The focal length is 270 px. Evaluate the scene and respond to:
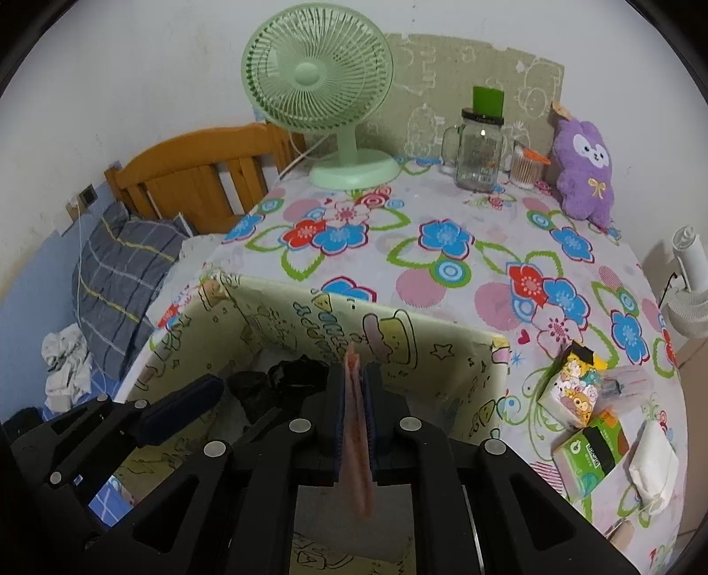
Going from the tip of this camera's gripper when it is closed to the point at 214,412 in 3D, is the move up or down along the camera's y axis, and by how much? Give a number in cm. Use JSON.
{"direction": "down", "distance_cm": 5.3}

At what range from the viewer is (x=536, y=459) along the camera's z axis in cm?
15.5

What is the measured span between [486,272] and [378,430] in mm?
267

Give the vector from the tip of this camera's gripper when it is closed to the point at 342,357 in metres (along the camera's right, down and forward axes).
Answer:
(-0.007, 0.001, 0.058)

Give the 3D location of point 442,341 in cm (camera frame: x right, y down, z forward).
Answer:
(4.8, 2.1, 13.9)

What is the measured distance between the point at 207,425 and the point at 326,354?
11.7cm

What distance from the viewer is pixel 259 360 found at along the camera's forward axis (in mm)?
230

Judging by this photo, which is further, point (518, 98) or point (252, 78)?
point (518, 98)

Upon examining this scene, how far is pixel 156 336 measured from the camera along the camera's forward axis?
0.891ft

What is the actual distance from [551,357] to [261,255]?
1.179ft

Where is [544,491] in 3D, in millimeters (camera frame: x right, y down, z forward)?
(49, 48, 44)

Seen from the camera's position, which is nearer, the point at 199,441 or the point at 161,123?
the point at 199,441

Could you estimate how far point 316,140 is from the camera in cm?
55.7

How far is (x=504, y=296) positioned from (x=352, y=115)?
1.025 feet

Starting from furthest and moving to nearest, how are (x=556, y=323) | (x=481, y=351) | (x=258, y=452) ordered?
(x=556, y=323) > (x=481, y=351) > (x=258, y=452)

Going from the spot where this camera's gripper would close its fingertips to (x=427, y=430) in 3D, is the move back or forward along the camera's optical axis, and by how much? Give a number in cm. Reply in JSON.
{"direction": "back", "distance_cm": 5.3}

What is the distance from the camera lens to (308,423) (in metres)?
0.080

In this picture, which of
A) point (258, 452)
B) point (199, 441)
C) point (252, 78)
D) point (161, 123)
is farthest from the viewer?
point (161, 123)

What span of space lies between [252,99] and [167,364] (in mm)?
387

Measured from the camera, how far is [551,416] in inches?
6.87

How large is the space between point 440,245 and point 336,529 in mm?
317

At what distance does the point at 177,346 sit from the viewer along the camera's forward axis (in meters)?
0.151

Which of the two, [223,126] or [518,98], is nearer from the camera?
[518,98]

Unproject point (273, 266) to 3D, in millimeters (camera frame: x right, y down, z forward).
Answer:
(-97, -45, 327)

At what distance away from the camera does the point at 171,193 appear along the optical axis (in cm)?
74.1

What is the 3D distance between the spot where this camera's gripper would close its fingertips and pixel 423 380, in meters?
0.064

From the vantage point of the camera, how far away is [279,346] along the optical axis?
0.213 m
